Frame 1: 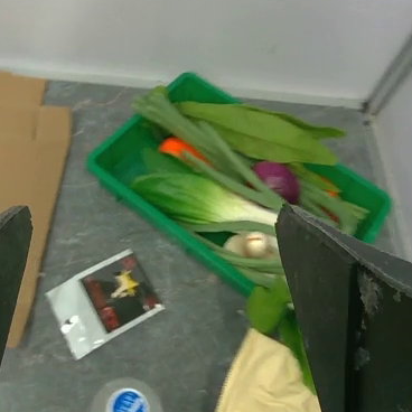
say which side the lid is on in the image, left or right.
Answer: Left
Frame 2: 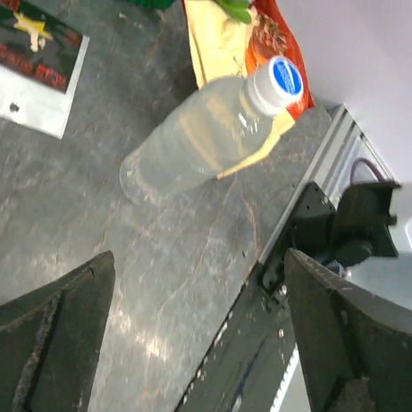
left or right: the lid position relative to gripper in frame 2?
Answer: Right
